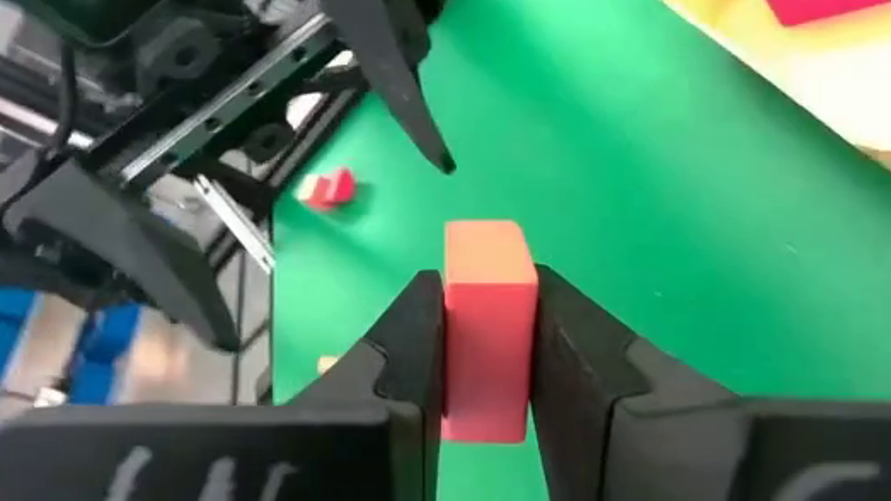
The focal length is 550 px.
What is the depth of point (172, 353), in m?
3.123
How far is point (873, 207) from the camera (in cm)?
23.2
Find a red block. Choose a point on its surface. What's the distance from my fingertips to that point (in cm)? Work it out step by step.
Where the fingertips would meet: at (471, 291), depth ~ 10.9 cm
Red block: at (486, 333), depth ~ 8.8 cm
Forward = object depth - fingertip depth = 8.8 - 10.9 = -2.1 cm
Right of the fingertips ~ 0.0 cm
Down from the fingertips ~ 0.3 cm
Distance = sqrt(forward**2 + right**2 + down**2) = sqrt((-2.1)**2 + 0.0**2 + 0.3**2) = 2.1 cm
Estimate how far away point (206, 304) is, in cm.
16.1
